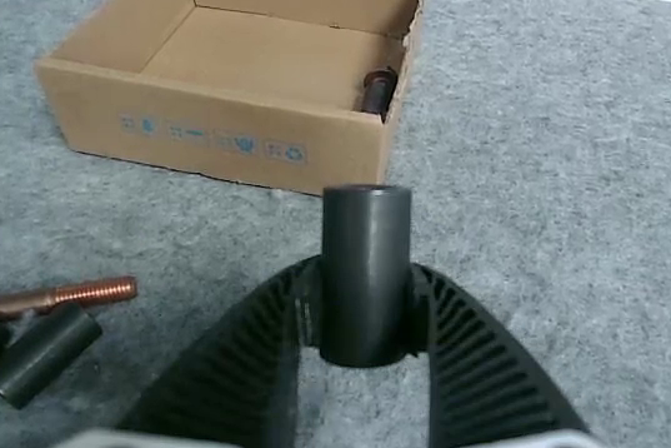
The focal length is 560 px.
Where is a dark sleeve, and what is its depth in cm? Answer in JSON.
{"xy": [365, 268], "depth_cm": 11.5}
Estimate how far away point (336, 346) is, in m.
0.12
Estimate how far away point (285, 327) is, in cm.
10.1
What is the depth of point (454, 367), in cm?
9.6
